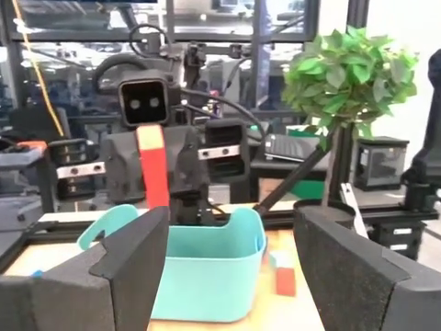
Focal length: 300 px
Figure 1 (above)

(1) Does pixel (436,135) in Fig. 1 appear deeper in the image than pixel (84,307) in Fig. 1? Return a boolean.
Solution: True
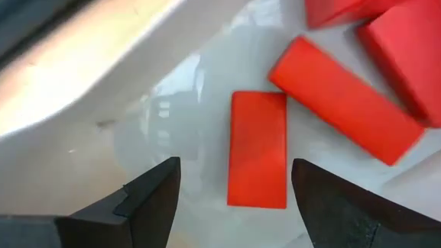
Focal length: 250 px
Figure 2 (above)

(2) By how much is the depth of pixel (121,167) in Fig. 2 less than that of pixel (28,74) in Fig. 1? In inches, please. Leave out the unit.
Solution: 114
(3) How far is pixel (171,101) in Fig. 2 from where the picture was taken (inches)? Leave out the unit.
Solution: 6
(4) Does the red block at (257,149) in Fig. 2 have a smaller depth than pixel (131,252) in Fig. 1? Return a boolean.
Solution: False
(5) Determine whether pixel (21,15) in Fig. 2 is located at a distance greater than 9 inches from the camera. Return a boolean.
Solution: False
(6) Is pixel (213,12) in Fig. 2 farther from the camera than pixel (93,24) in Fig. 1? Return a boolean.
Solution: False
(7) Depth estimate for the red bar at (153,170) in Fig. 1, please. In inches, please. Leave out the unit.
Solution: 8
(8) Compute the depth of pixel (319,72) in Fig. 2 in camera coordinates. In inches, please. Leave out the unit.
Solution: 5
